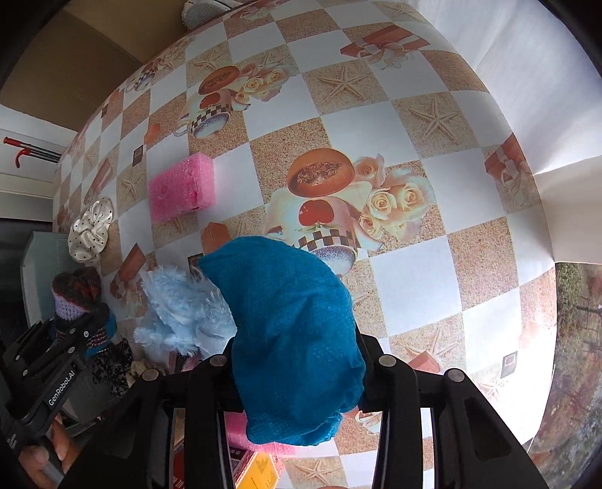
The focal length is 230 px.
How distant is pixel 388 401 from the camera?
0.061m

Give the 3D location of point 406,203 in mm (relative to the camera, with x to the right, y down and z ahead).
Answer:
(79, -41, 163)

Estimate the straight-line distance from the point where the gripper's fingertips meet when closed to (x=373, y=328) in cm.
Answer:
6.9

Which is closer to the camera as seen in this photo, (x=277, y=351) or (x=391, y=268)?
(x=277, y=351)

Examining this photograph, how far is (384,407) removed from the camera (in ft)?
0.209

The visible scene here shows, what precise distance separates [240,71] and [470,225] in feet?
0.901

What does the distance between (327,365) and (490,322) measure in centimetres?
17.3

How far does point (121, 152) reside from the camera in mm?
225

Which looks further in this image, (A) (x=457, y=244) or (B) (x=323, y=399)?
(A) (x=457, y=244)

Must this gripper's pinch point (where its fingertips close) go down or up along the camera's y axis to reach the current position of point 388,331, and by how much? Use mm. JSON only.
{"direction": "down", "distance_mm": 22}

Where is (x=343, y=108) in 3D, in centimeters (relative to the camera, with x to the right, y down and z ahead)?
(3.5, -12.9, 17.0)

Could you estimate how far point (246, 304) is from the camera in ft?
0.270

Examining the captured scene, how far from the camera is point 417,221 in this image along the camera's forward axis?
0.529ft

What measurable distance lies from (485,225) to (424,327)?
9.9cm

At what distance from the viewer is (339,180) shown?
0.172m

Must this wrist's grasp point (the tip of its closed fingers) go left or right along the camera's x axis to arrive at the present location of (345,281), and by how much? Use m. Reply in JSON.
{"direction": "right", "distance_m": 0.031}

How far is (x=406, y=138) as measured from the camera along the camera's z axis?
0.526 ft

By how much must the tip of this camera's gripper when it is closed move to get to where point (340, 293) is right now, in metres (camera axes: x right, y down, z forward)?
(0.013, -0.023, -0.042)

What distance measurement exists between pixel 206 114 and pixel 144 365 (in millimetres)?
279

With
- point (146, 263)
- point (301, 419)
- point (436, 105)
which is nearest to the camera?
point (301, 419)

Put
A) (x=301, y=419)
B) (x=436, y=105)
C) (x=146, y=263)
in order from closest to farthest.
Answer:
(x=301, y=419), (x=436, y=105), (x=146, y=263)

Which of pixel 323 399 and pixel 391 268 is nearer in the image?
pixel 323 399

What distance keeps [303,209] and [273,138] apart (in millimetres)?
71

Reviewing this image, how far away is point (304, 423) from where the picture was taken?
0.062 metres

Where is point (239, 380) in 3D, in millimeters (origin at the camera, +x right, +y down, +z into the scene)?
(-22, 43, 71)

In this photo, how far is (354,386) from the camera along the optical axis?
2.68 inches

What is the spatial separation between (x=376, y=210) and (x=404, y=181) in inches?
1.34
